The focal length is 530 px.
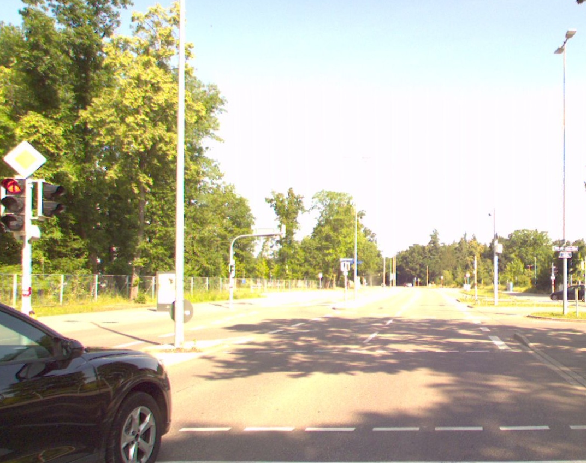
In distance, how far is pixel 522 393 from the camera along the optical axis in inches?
253

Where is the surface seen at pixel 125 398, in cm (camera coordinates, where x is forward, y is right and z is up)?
(439, -120, -126)

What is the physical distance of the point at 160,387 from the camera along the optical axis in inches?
194

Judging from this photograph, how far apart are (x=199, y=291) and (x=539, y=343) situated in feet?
148

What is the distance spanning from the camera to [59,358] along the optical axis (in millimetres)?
3881

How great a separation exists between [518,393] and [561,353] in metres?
4.26

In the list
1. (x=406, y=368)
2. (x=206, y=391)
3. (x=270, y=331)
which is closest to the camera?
(x=206, y=391)

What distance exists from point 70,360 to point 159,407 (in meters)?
1.13

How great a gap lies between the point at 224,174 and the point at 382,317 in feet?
126

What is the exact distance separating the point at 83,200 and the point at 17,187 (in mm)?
4773

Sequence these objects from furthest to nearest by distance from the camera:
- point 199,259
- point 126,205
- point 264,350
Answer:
point 199,259 > point 126,205 > point 264,350

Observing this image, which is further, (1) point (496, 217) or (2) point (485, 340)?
(1) point (496, 217)

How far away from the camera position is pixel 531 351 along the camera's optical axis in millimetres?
10481

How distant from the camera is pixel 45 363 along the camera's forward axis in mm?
3803

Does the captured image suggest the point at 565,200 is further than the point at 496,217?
No

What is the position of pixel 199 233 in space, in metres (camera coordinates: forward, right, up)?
(58.76, -8.69, -0.36)

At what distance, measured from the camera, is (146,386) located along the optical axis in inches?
194

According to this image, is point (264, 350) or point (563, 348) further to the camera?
point (264, 350)

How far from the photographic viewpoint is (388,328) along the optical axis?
17580mm

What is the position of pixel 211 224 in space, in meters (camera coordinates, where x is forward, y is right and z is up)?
(59.78, -7.72, 0.53)

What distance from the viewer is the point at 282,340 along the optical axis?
48.5ft

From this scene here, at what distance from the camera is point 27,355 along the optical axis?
3924 millimetres

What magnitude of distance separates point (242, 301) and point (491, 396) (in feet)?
145
